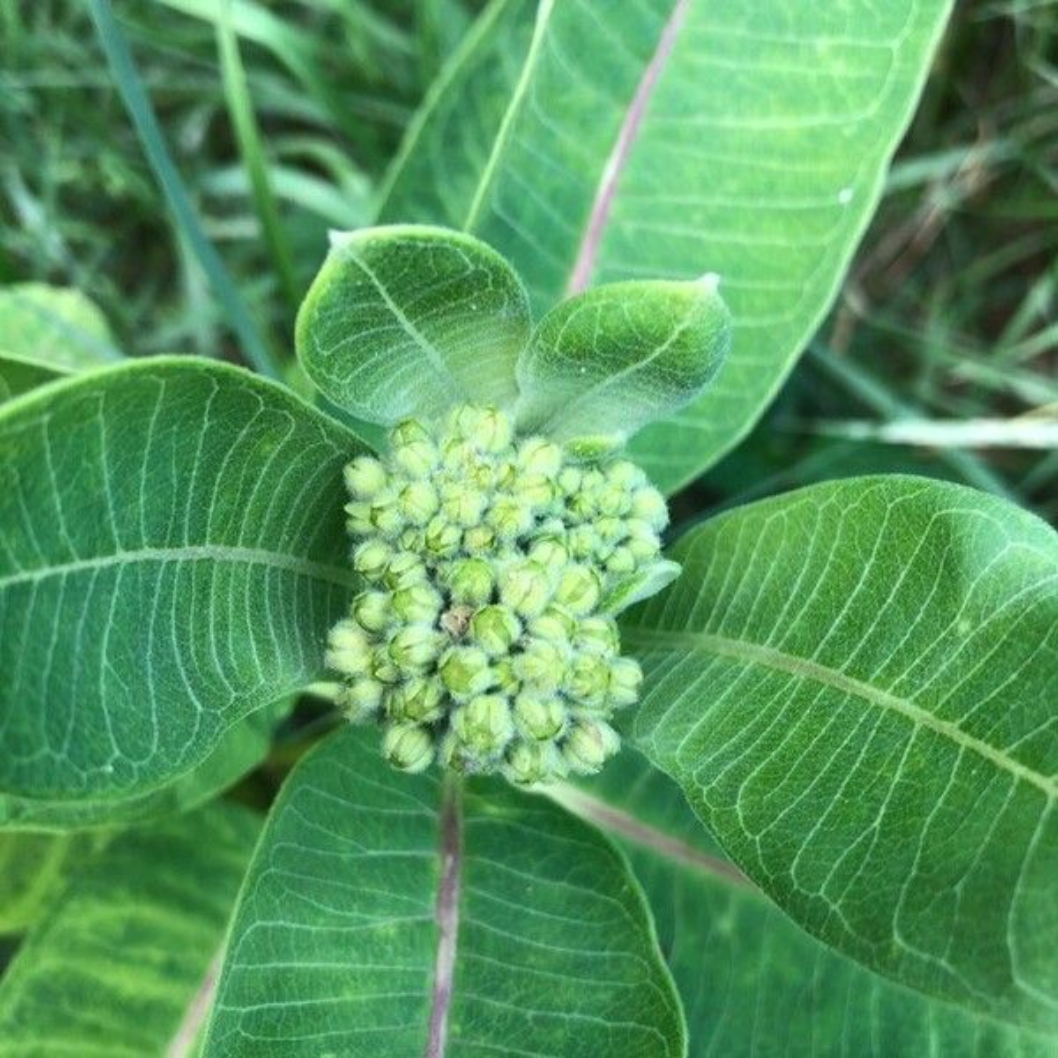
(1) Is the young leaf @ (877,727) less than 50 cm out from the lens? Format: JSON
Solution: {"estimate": true}
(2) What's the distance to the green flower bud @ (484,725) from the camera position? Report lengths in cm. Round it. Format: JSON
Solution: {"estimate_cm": 28}
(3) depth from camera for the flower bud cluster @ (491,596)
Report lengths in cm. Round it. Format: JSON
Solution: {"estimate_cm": 28}
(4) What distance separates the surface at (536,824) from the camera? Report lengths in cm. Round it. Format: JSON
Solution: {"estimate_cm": 32}
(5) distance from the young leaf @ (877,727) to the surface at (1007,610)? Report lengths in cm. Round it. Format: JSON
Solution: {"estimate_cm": 2}
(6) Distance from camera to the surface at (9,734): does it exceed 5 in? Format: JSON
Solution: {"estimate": true}
